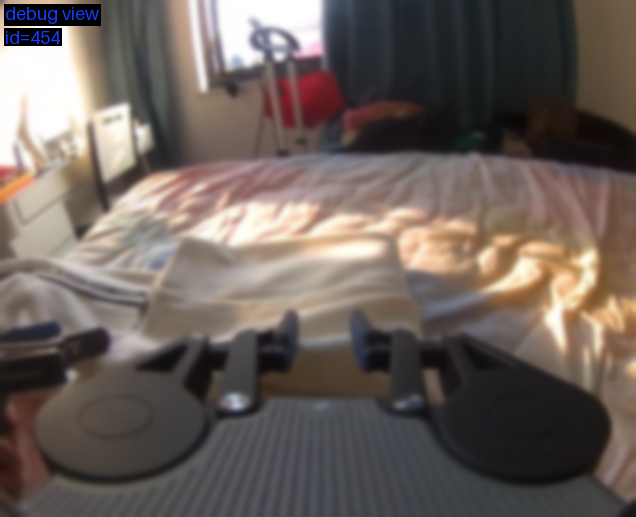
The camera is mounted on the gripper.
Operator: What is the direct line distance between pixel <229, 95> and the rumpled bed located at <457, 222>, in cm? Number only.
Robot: 168
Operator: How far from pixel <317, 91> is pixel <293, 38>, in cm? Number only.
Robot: 27
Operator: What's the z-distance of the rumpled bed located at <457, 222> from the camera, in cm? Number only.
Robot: 40
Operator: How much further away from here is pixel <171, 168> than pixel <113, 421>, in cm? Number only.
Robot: 169
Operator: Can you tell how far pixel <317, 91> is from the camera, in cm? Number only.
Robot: 117
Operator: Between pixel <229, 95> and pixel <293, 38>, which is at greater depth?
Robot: pixel <229, 95>
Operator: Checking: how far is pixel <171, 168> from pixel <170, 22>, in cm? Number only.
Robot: 102
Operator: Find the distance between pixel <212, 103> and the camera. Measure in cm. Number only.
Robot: 160
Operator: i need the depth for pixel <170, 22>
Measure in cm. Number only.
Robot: 129
